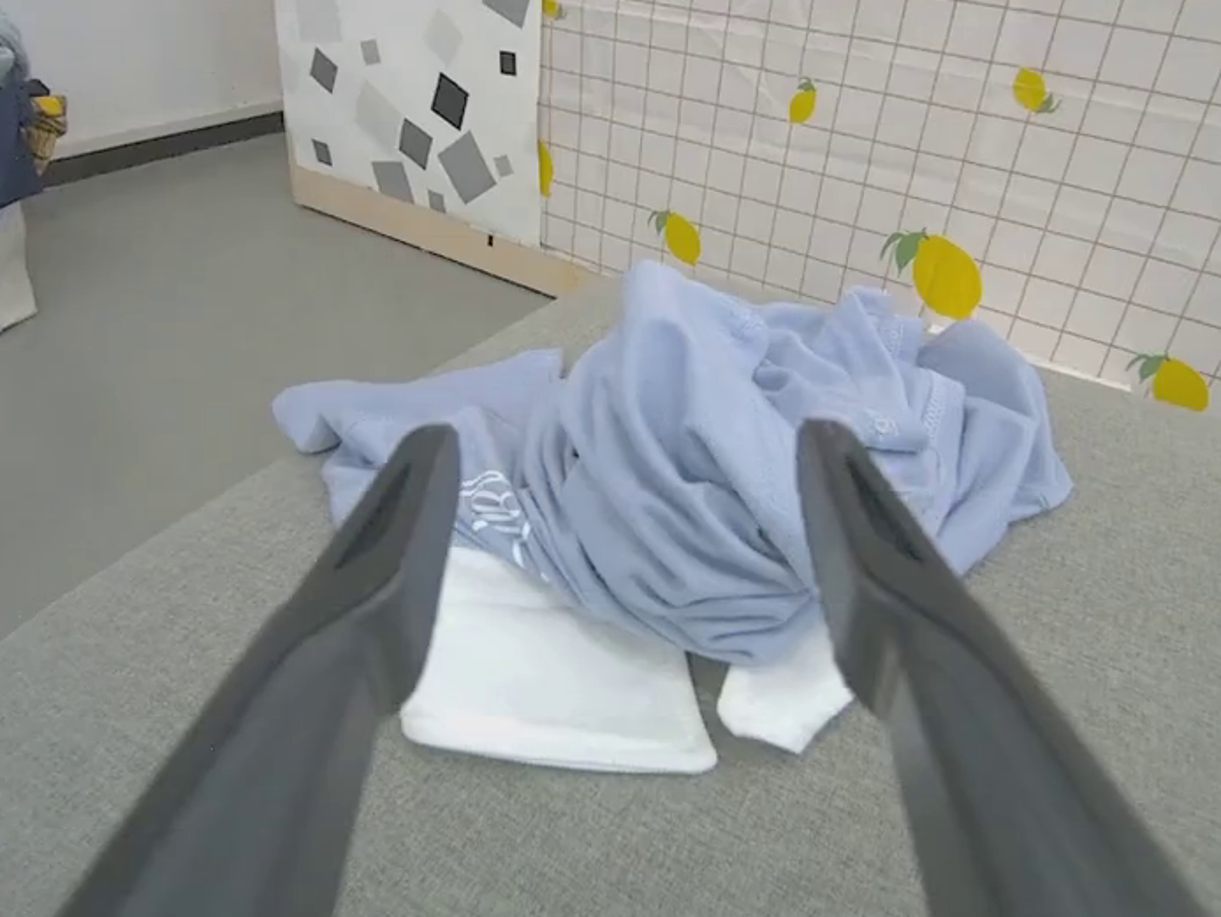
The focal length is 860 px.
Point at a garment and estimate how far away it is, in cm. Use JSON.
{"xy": [625, 458], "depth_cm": 25.5}
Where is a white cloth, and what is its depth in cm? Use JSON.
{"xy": [782, 699], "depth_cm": 24.7}
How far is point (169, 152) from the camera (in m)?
1.791
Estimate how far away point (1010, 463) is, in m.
0.314
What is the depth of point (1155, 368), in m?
0.888
